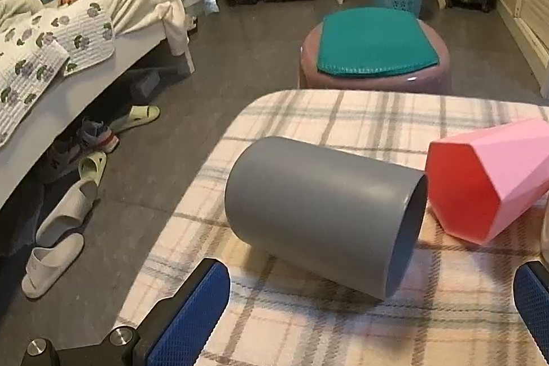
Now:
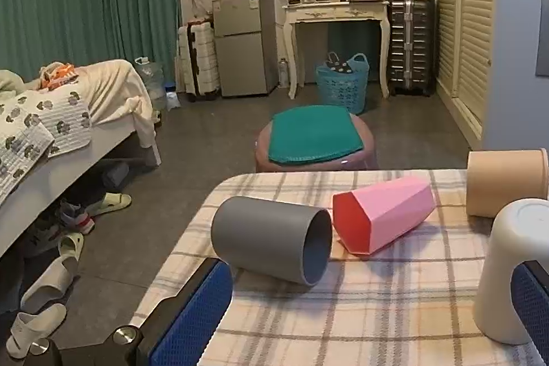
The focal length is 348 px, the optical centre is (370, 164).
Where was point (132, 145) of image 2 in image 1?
[162, 53]
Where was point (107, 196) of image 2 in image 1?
[133, 109]
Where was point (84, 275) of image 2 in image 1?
[105, 199]
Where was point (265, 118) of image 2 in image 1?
[312, 21]
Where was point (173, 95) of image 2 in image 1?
[211, 1]
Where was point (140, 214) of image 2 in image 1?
[168, 128]
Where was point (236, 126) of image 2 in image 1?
[278, 31]
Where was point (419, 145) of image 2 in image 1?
[478, 63]
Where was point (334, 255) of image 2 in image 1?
[423, 237]
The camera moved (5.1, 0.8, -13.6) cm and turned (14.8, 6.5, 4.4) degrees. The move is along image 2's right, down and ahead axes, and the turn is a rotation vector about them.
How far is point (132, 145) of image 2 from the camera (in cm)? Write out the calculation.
Same point in image 1: (162, 53)
Lens distortion: too large to triangulate
Estimated depth: about 150.5 cm
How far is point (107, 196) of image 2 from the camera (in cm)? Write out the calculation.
Same point in image 1: (133, 109)
Lens distortion: too large to triangulate
Estimated depth: about 121.5 cm
